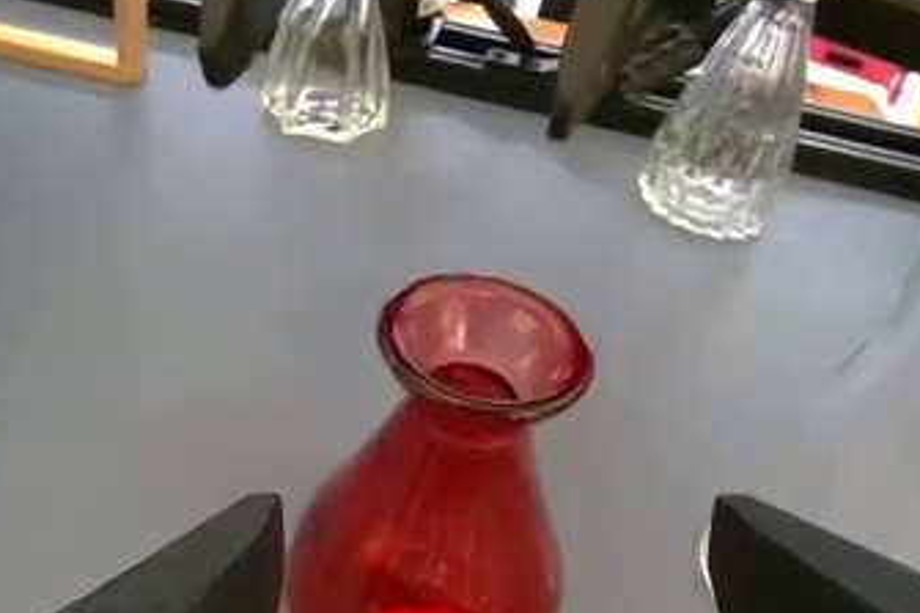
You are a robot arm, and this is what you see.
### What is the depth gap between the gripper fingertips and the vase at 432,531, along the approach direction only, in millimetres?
Measured along the approach axis, the fingertips are short of the vase at 432,531 by 58 mm.

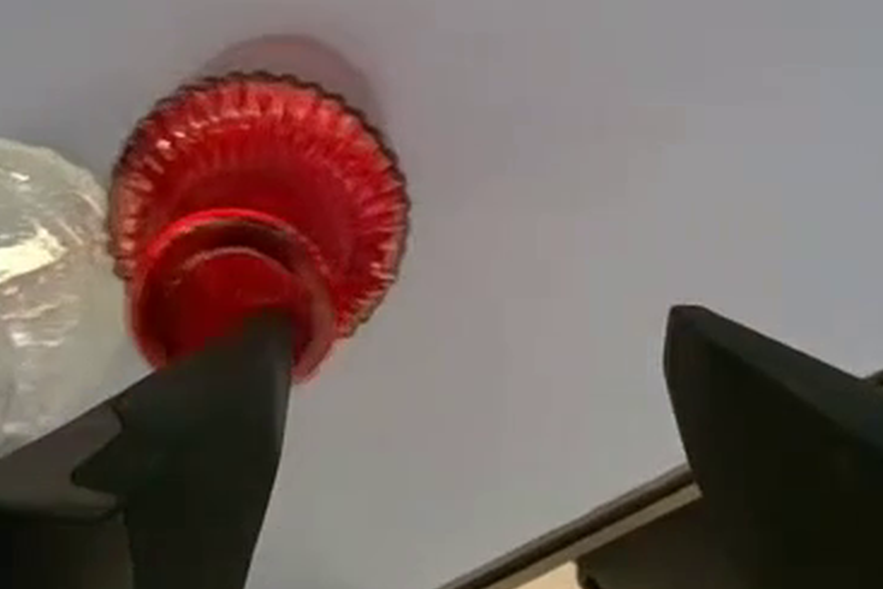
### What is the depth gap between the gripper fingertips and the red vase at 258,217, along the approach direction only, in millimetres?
Measured along the approach axis, the fingertips are short of the red vase at 258,217 by 12 mm.

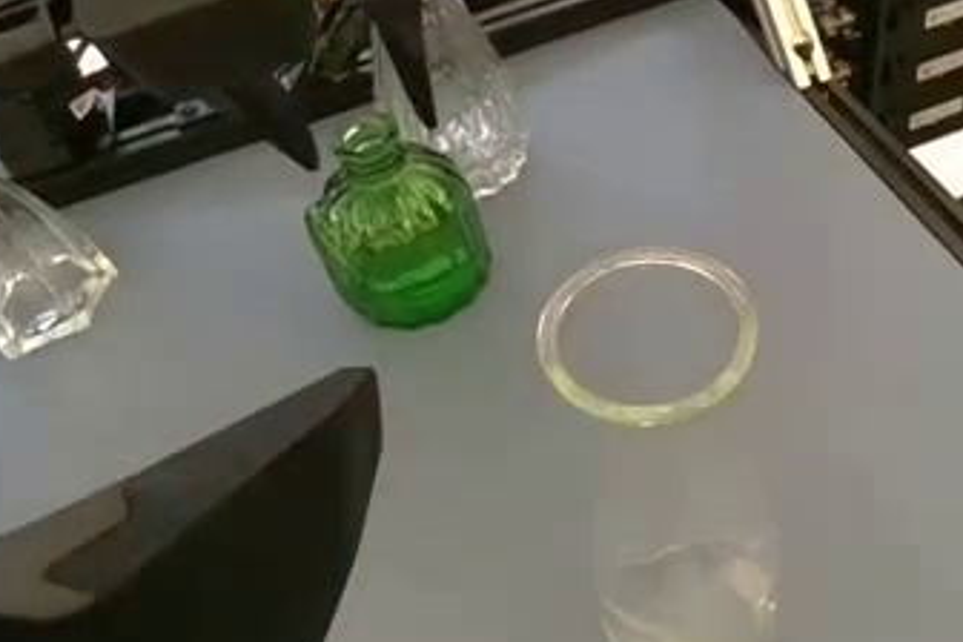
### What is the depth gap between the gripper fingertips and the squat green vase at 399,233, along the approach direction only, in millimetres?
Measured along the approach axis, the fingertips are short of the squat green vase at 399,233 by 245 mm.

